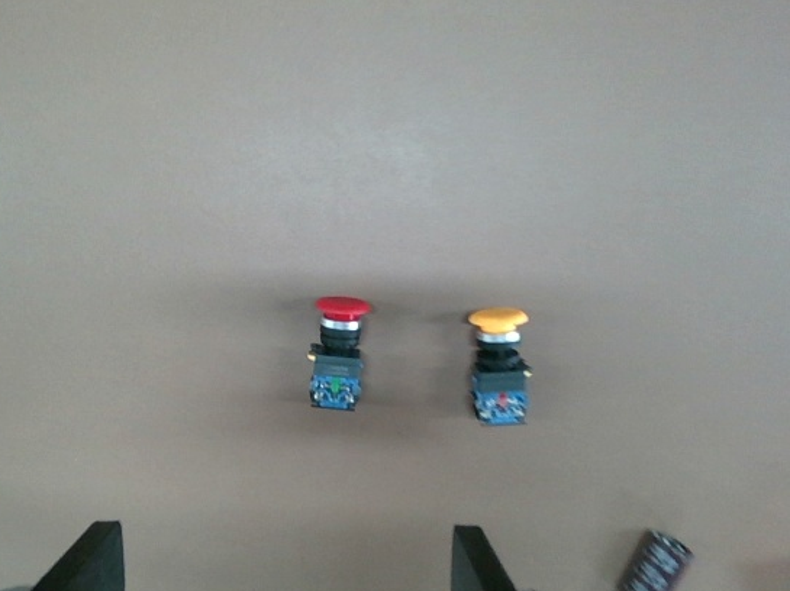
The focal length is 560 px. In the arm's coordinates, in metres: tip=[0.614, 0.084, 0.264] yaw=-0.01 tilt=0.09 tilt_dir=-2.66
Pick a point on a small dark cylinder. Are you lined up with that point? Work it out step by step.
Small dark cylinder: pixel (653, 572)
Where the gripper would land: (338, 367)
Offset right in the image ≈ 0.233 m
Offset up in the image ≈ -0.162 m
Image right, in the arm's axes = (cos(yaw), sin(yaw)) = (cos(-0.01), sin(-0.01)) = (1.000, -0.010)
Image up, in the arm's axes = (-sin(yaw), cos(yaw)) = (0.010, 1.000)
Move = offset right * image right + offset up * image up = 0.233 * (1.000, -0.010) + (-0.162) * (0.010, 1.000) = (0.231, -0.164) m
New position = tip + move = (0.614, 0.084) + (0.231, -0.164) = (0.845, -0.080) m
Distance to move = sqrt(0.231^2 + (-0.164)^2) = 0.283 m
Lined up (within 0.02 m)? 0.283 >= 0.02, so no
